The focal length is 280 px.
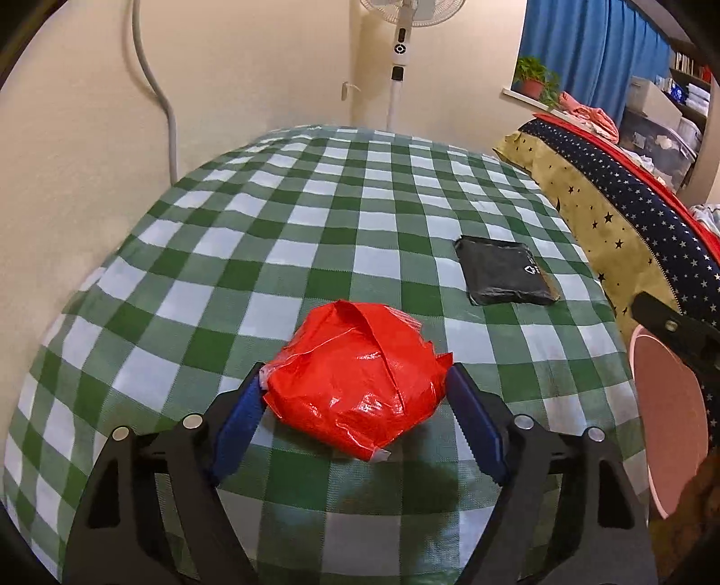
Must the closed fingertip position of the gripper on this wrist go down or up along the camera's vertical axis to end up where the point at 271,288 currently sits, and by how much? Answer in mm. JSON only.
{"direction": "up", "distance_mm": 38}

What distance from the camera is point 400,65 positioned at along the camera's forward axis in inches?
33.27

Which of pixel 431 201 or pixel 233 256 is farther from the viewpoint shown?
pixel 431 201

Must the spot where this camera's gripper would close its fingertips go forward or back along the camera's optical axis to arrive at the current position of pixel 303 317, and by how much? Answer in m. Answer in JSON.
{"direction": "forward", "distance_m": 0.026}

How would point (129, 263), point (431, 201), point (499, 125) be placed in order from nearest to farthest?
point (129, 263) < point (431, 201) < point (499, 125)

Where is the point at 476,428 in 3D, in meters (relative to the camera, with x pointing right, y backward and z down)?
(0.039, -0.079, 0.045)

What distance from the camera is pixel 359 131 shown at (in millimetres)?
393

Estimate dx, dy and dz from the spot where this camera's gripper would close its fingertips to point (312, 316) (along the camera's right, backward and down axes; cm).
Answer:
(-2.3, -0.2, -2.4)

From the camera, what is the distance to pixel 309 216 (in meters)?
0.231

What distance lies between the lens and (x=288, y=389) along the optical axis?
0.096m

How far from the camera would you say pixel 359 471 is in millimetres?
105

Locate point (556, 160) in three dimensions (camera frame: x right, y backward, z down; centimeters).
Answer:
(54.9, -56.4, -37.3)

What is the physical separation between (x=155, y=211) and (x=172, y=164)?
0.278ft

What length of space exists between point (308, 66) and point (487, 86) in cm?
100.5

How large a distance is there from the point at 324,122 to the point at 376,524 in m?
0.986

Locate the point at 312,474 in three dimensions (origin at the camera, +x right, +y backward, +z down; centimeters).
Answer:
(-2.1, -10.2, 7.9)

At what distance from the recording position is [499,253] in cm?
21.0

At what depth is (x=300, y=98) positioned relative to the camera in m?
0.549

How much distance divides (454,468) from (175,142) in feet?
1.227

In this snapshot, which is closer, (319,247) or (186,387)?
(186,387)

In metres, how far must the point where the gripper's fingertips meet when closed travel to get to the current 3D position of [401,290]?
0.068

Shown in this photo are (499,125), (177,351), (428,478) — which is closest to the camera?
(428,478)

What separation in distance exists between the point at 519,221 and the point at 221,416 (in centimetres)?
31.0

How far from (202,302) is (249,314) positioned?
0.035 meters

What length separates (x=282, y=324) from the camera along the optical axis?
152 mm

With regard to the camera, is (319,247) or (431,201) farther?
(431,201)

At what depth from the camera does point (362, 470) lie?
106 millimetres
